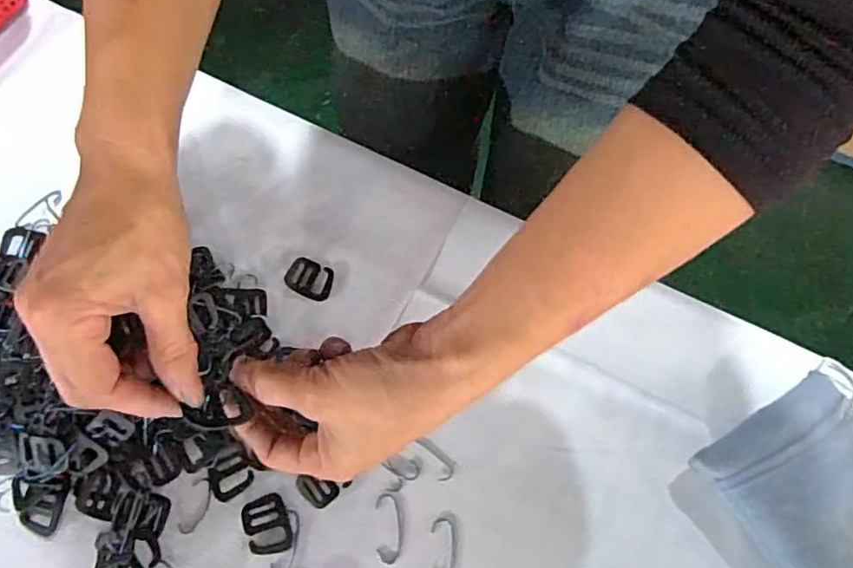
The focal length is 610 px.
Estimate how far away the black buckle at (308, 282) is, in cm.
42.4
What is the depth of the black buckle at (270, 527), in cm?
35.8
